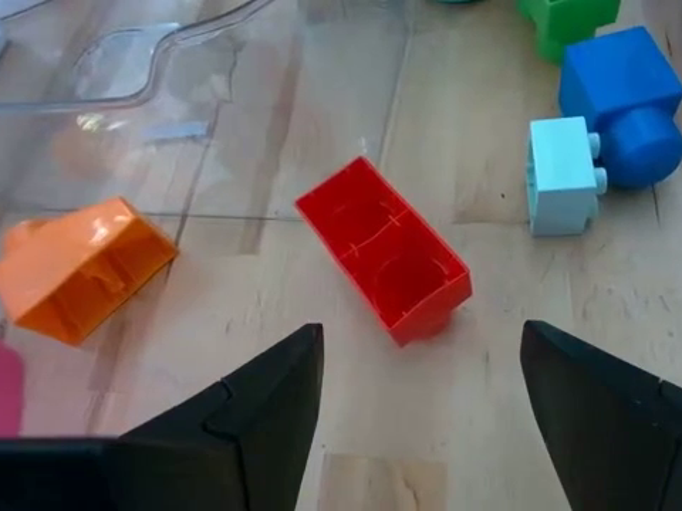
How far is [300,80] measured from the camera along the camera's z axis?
0.258m

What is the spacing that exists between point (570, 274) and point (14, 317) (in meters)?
0.217

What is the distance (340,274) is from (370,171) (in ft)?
0.158

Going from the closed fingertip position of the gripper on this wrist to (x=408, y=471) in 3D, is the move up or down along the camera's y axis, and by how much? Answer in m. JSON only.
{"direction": "down", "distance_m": 0.052}

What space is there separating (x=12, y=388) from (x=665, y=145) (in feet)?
0.914

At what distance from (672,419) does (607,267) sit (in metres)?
0.119

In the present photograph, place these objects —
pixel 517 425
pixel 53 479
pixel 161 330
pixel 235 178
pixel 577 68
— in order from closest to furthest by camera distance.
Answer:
pixel 53 479, pixel 517 425, pixel 577 68, pixel 161 330, pixel 235 178

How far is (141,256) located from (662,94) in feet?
0.714

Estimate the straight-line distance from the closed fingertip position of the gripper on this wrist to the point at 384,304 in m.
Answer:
0.044

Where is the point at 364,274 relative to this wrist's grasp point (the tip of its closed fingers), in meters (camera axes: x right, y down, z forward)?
(-0.012, -0.014, 0.047)

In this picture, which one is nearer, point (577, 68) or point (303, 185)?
point (577, 68)

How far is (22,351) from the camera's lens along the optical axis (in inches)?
8.84

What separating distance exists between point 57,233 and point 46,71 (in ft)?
0.622

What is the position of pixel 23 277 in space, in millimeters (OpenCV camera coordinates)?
(-131, 9, 201)

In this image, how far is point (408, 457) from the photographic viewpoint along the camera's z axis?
15.2 cm

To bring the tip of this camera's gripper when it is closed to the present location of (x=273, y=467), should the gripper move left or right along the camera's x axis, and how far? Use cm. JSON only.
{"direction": "left", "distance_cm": 3.1}

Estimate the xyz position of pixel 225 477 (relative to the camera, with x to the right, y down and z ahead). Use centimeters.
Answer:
(-1.4, 2.7, 5.7)

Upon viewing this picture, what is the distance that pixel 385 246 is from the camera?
156mm

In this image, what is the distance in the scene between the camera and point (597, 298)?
157 millimetres

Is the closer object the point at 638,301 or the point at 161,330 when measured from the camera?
the point at 638,301

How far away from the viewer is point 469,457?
147 mm

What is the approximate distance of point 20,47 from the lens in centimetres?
35.9

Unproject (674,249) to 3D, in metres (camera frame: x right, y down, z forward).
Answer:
(0.122, -0.002, 0.157)

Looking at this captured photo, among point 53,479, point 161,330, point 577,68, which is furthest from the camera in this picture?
point 161,330

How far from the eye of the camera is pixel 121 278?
21.0 centimetres

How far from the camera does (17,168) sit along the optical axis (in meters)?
0.291
